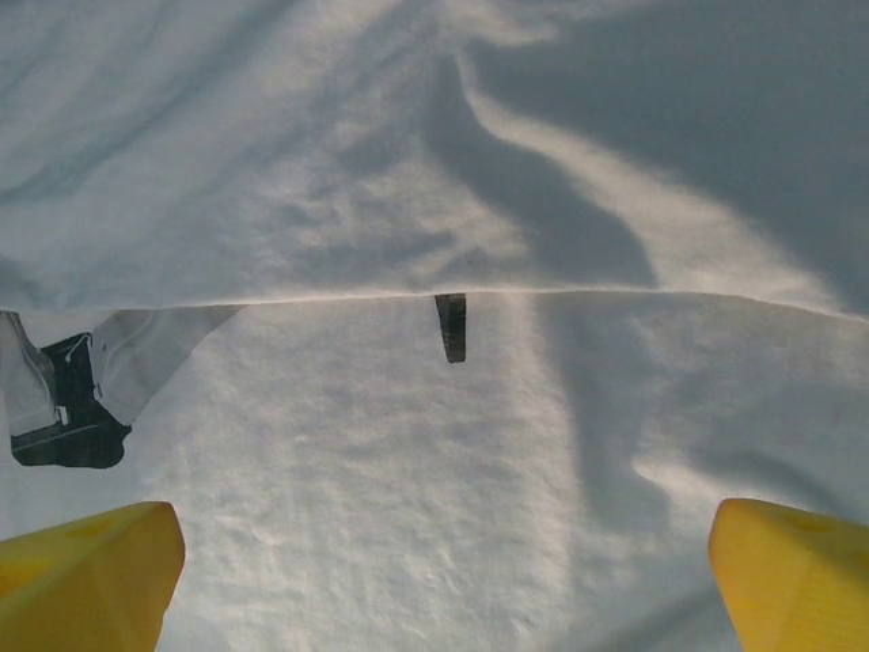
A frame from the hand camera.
Question: In this image, how far are the gripper's fingertips from the dark tag? [inches] Reply in plain English.
Answer: About 3.7 inches.

